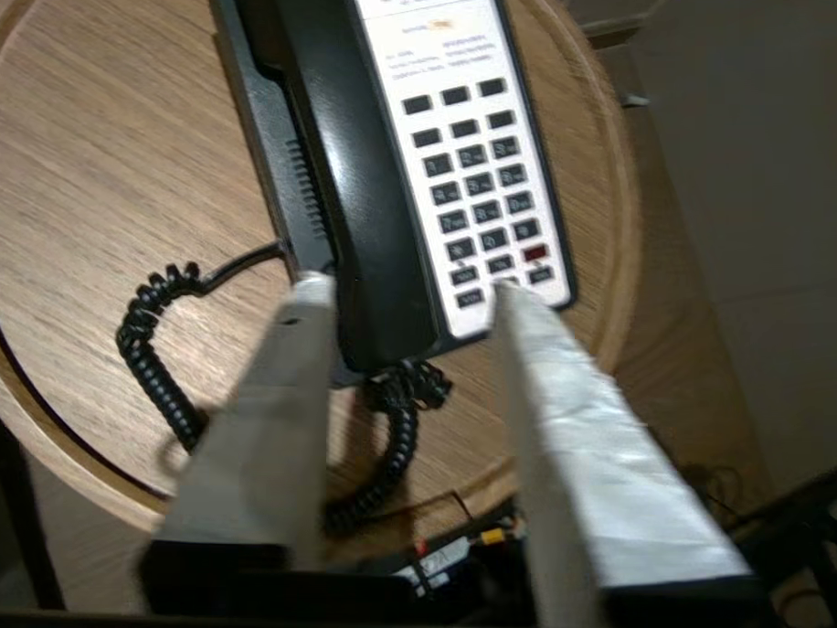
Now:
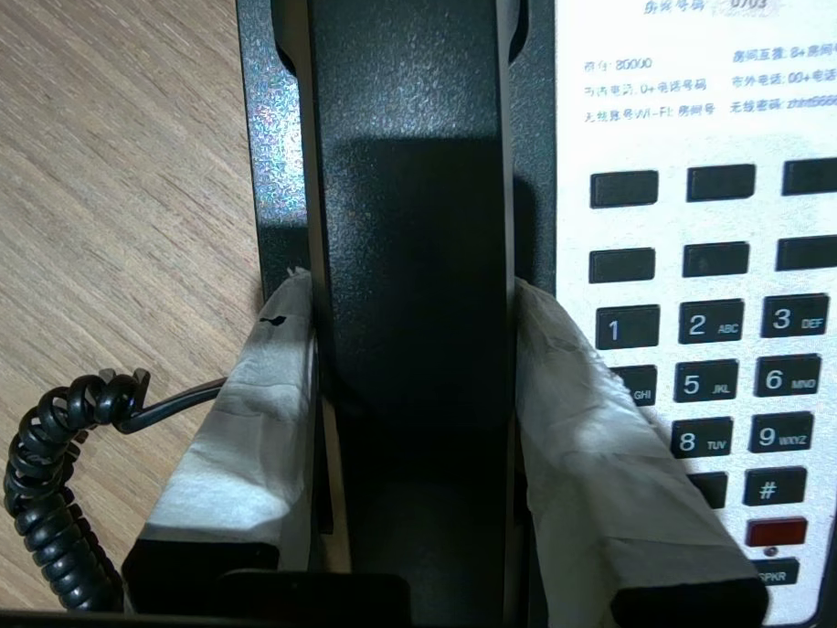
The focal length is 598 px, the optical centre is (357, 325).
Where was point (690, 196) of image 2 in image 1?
[445, 103]
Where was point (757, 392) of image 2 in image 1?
[502, 185]
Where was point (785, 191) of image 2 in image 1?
[482, 95]
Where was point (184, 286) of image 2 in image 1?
[193, 205]
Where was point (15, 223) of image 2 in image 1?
[87, 180]
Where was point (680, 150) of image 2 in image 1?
[434, 85]
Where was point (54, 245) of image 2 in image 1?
[113, 190]
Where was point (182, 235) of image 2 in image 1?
[188, 177]
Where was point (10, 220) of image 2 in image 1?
[84, 179]
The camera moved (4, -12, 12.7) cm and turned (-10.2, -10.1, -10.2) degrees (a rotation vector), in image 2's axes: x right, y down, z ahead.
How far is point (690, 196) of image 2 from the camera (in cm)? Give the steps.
Same point in image 1: (445, 103)
Lens distortion: small
With the camera's turn undone = (445, 103) rotated by (10.2, 10.1, 10.2) degrees = (624, -11)
Shift in y = -11 - 196 = -207 px
Pixels from centre = -11 - 325 = -336 px
Depth = (focal length * move down - pixels from centre * move ahead) / shift = (598 * (-12) - (-336) * 12.7) / (-207) = (-7176 - (-4267.2)) / (-207) = -2908.8 / (-207) = 14.1 cm
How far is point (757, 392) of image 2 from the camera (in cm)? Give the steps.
Same point in image 1: (502, 185)
Lens distortion: small
With the camera's turn undone = (502, 185) rotated by (10.2, 10.1, 10.2) degrees = (669, 95)
Shift in y = 95 - 392 = -297 px
Pixels from centre = 95 - 325 = -230 px
Depth = (focal length * move down - pixels from centre * move ahead) / shift = (598 * (-12) - (-230) * 12.7) / (-297) = (-7176 - (-2921)) / (-297) = -4255 / (-297) = 14.3 cm
